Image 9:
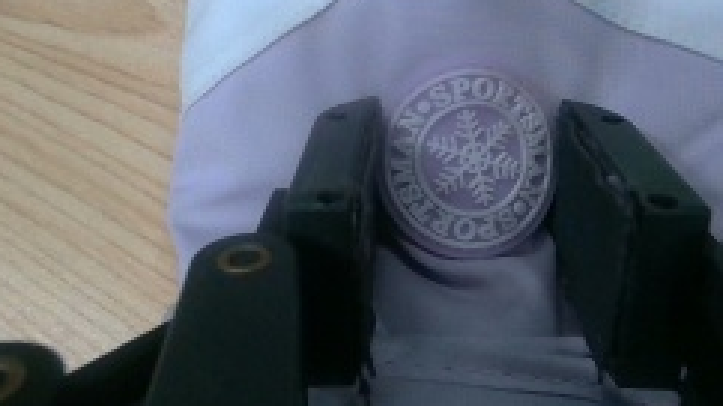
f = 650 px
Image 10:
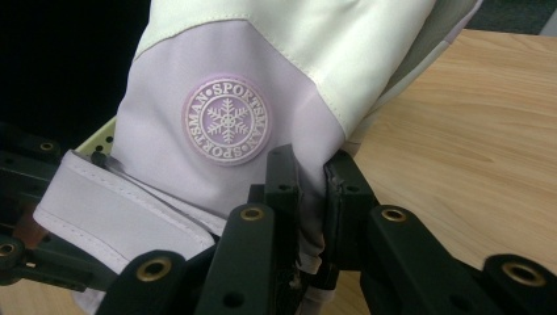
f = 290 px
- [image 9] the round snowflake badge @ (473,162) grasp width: 2.2 centimeters
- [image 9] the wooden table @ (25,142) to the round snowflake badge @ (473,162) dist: 10.2 centimeters
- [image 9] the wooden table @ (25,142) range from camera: 13.6 centimeters
